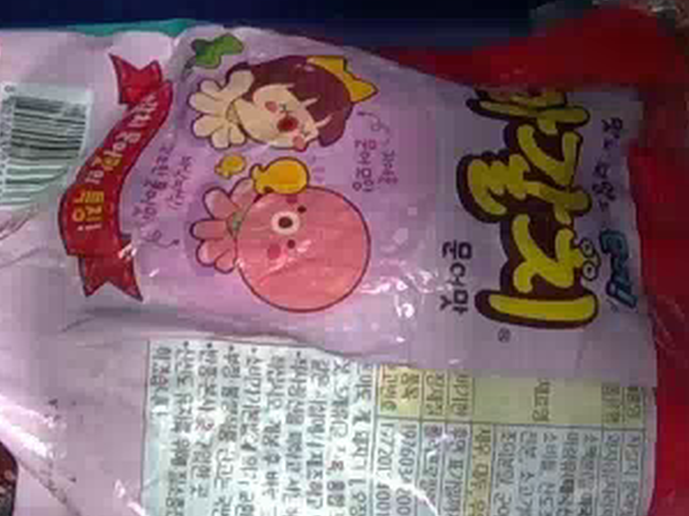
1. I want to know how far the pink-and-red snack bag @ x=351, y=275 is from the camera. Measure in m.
~0.187 m
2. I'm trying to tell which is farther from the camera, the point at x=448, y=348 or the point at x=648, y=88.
the point at x=648, y=88
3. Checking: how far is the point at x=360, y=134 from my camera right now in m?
~0.198 m
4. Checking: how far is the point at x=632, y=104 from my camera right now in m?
~0.219 m
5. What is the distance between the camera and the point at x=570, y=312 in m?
~0.194 m
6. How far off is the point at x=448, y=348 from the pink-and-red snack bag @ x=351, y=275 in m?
~0.025 m
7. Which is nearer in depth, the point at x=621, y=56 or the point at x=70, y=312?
the point at x=70, y=312
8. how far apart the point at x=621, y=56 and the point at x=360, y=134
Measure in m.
~0.073 m
